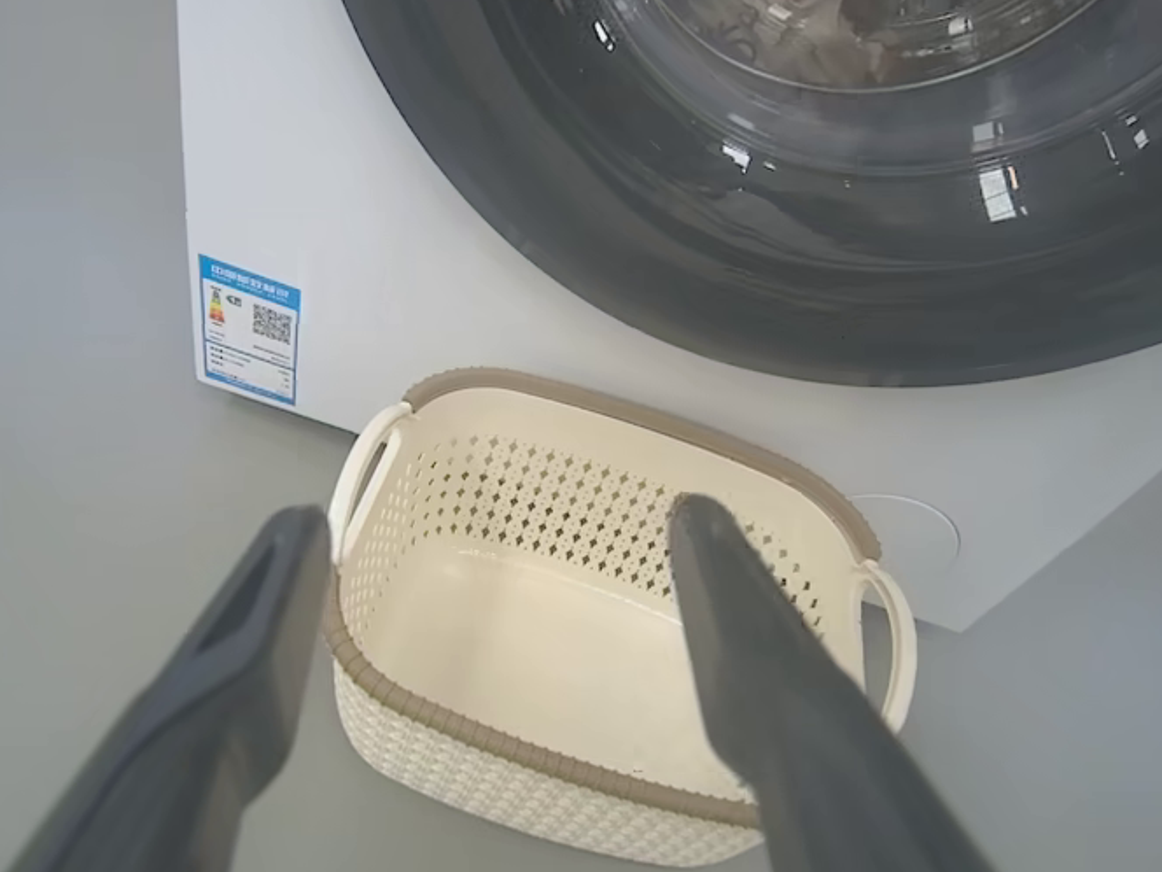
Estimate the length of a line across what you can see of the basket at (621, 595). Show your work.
Actual span: about 23.0 cm
Edges: (548, 837), (676, 419)
Apparent span = sqrt((676 - 548)^2 + (837 - 419)^2) = 437 px
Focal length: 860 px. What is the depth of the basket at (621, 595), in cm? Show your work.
Depth = focal length * actual span / apparent span = 860 * 23.0 / 437 = 45.3 cm
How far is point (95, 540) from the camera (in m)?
0.498
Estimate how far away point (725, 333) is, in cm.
40.9
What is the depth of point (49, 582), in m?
0.475
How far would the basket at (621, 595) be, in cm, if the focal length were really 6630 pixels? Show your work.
Depth = focal length * actual span / apparent span = 6630 * 23.0 / 437 = 348.9 cm
